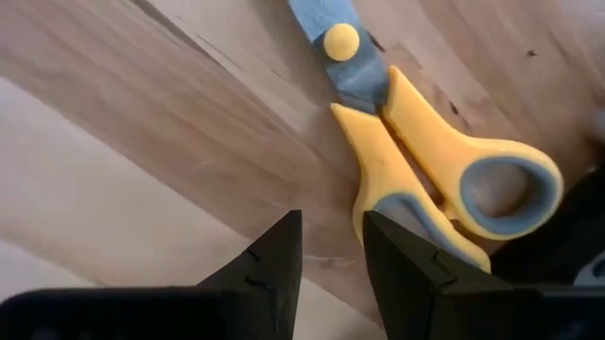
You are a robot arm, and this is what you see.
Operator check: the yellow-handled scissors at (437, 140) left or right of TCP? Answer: right
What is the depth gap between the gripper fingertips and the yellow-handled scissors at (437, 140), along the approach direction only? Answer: 0.3 in
